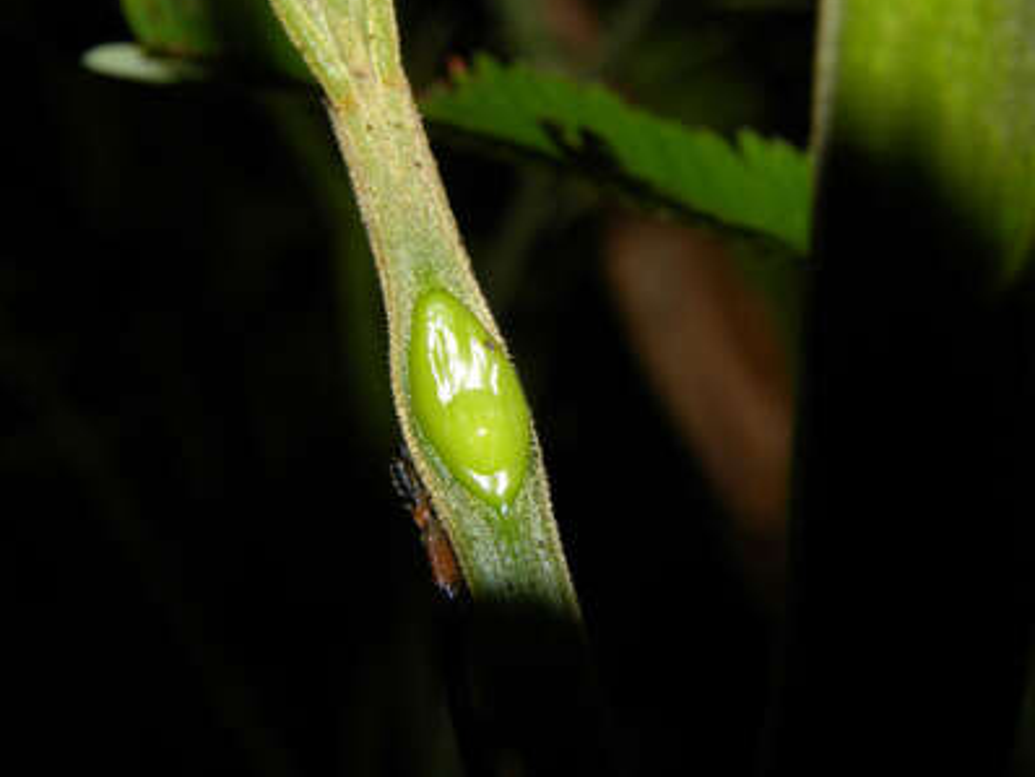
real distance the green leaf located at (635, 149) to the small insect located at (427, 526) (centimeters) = 2.3
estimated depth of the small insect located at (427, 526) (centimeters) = 3.7
